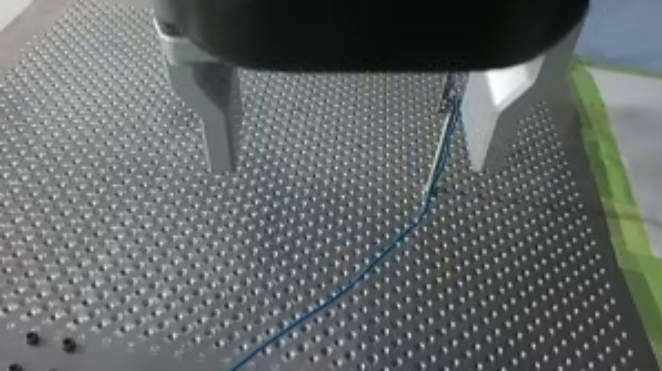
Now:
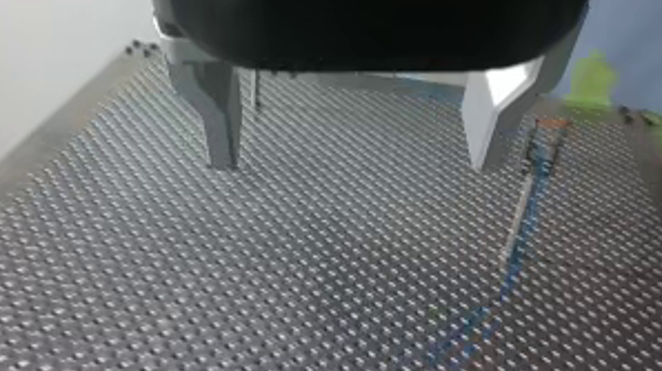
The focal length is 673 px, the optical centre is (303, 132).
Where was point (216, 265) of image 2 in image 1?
[153, 203]
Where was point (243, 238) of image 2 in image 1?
[179, 177]
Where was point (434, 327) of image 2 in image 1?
[359, 256]
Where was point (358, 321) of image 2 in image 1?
[290, 252]
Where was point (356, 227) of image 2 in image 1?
[289, 166]
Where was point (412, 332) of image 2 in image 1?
[339, 260]
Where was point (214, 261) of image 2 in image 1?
[151, 199]
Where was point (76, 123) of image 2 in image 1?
[4, 63]
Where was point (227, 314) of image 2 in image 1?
[165, 249]
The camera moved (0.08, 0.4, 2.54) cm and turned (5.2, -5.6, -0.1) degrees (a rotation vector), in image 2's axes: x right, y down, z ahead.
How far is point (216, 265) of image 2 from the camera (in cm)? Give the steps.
Same point in image 1: (153, 203)
Lens distortion: small
With the camera's turn undone = (153, 203) rotated by (-5.2, 5.6, 0.1) degrees = (219, 264)
Shift in x = 219 − 216 = 3 px, too small to triangulate
Estimated depth ≈ 67.0 cm
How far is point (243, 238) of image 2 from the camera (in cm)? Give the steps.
Same point in image 1: (179, 177)
Lens distortion: small
With the camera's turn undone = (179, 177) rotated by (-5.2, 5.6, 0.1) degrees = (245, 238)
Shift in x = 245 − 243 = 2 px, too small to triangulate
Estimated depth ≈ 70.8 cm
